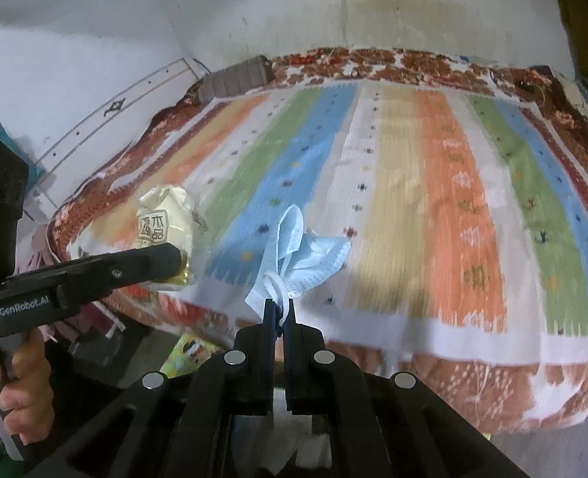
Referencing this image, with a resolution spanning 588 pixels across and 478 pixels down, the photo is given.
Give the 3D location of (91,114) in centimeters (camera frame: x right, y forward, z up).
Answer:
(-92.8, 83.9, 59.3)

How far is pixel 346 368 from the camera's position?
7.3 cm

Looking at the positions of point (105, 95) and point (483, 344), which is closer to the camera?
point (483, 344)

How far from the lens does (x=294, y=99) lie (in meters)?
0.812

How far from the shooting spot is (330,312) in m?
0.299

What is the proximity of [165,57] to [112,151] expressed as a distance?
0.686m

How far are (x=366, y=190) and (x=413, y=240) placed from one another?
132 mm

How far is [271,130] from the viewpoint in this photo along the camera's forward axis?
0.680 m

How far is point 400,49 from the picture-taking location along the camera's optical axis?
86.7 centimetres

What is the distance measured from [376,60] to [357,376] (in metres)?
1.203

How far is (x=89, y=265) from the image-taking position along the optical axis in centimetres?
9.4

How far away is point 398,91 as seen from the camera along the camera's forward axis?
713 mm

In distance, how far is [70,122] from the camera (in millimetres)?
754

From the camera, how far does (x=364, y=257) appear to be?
33.8 centimetres

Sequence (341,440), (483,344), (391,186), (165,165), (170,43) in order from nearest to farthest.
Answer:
(341,440)
(483,344)
(391,186)
(165,165)
(170,43)

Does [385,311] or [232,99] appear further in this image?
[232,99]

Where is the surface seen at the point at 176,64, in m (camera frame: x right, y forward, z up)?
(-0.675, 1.181, 1.046)

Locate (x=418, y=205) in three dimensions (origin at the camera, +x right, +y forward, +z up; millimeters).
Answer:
(202, 385, 54)

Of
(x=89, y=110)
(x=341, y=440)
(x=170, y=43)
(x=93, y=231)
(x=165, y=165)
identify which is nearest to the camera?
(x=341, y=440)

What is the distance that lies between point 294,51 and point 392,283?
1285 millimetres

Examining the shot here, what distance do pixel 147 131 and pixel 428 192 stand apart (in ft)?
3.698

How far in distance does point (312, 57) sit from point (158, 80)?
83.8 cm
